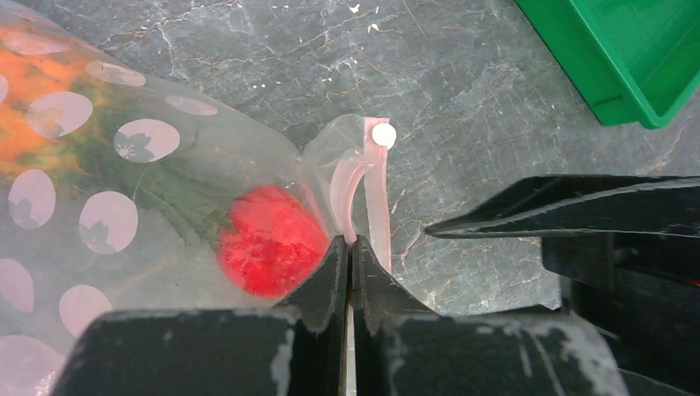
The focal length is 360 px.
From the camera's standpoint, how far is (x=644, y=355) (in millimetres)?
166

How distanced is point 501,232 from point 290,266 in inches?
6.09

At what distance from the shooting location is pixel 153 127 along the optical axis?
278 millimetres

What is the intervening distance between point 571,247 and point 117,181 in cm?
31.2

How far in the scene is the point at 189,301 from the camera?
0.278 m

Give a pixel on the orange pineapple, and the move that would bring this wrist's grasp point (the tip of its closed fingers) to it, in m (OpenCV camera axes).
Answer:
[36, 115], offset (-0.226, -0.079, 0.103)

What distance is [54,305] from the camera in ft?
0.855

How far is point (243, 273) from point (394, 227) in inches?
5.67

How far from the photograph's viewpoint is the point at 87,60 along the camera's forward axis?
27.2cm

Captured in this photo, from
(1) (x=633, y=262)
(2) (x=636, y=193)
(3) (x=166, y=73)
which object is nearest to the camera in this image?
(2) (x=636, y=193)

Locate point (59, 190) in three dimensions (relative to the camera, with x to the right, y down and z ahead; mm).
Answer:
(-216, -6, 257)

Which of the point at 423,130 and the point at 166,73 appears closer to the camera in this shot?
the point at 166,73

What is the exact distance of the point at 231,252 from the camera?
26.3 cm

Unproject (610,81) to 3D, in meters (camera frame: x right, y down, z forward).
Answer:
(0.265, -0.123, 0.367)

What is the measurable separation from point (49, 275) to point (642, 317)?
373 millimetres

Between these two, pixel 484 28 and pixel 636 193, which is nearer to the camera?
pixel 636 193

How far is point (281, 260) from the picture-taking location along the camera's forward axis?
10.48 inches

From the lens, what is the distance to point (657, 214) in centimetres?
14.2
